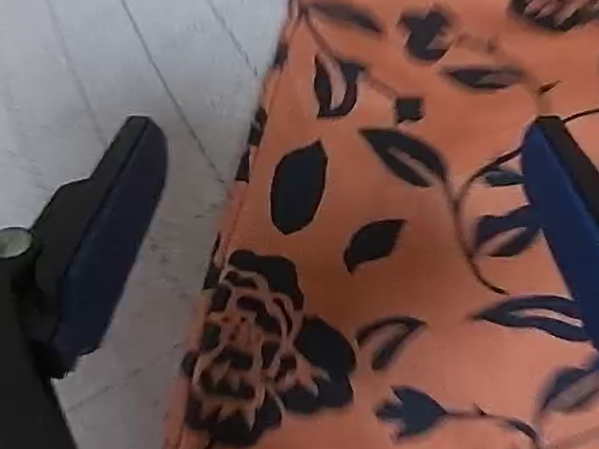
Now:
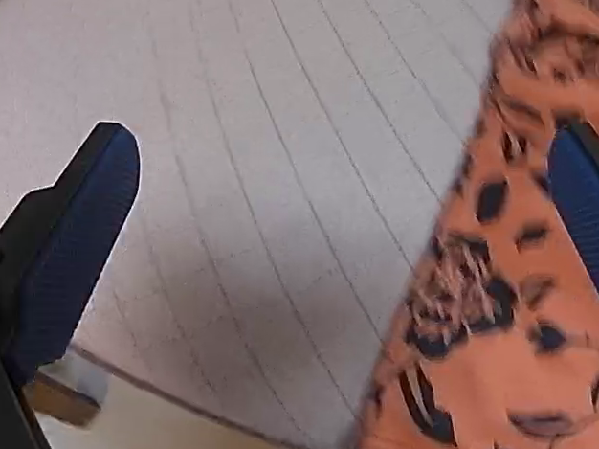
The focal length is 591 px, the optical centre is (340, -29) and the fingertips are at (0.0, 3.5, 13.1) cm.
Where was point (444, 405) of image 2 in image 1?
out of view
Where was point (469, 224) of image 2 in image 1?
[263, 232]
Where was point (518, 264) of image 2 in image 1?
[351, 295]
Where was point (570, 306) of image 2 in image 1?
[447, 359]
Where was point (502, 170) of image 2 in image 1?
[317, 130]
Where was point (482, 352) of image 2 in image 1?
[310, 439]
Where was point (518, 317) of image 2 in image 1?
[357, 384]
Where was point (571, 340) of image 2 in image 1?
[452, 413]
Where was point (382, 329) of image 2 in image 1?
[163, 399]
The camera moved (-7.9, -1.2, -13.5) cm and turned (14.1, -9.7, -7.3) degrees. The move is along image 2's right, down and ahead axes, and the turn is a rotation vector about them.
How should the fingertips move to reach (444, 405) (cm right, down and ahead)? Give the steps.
Match in image 1: out of view, so can't triangulate
Estimated depth ≈ 22.3 cm
Right of the camera ≈ 5.0 cm
Down from the camera ≈ 20.7 cm
Offset = (right, down, depth) - fingertips = (5.0, 20.7, 22.3) - (0.0, 3.5, 13.1) = (5.0, 17.2, 9.2) cm
Would the fingertips close on that exact spot? no
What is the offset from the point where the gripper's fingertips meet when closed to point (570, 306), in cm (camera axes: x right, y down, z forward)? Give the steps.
Match in image 1: (447, 359)
Lens distortion: noticeable, but triangulation still works here
Corrected for the turn = (447, 359) rotated by (-14.1, 9.7, 7.3) degrees = (518, 663)
Shift in y = 663 - 306 = 357 px
Pixels from centre = 663 - (-29) = 692 px
Depth = (focal length · move down - pixels from centre · move ahead) / shift = (591 · (-1.2) - 692 · (-13.5)) / 357 = (-709.2 - (-9342)) / 357 = 8632.8 / 357 = 24.2 cm
Right of the camera ≈ 11.4 cm
Down from the camera ≈ 16.6 cm
Offset = (right, down, depth) - fingertips = (11.4, 16.6, 24.2) - (0.0, 3.5, 13.1) = (11.4, 13.1, 11.1) cm
Would the fingertips close on that exact spot? no
